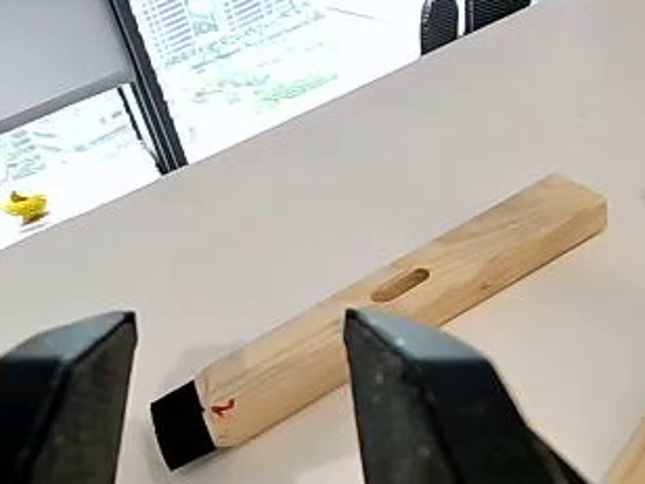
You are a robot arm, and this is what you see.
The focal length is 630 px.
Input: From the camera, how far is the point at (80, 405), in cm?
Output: 7.0
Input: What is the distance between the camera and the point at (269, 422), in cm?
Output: 26.8
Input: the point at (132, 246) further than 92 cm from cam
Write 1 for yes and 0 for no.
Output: 0
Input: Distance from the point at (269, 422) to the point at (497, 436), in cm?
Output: 21.4
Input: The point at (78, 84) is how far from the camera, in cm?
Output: 131.7
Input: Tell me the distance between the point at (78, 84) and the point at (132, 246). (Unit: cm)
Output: 102.4
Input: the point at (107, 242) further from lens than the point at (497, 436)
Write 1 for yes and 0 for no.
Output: 1
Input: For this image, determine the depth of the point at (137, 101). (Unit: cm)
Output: 139.8
